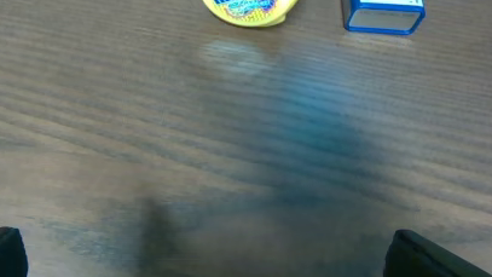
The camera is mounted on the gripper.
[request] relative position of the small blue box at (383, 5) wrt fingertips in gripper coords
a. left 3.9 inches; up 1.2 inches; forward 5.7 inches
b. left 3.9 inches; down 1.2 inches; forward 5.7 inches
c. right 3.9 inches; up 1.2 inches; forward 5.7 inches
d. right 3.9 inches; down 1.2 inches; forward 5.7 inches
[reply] c
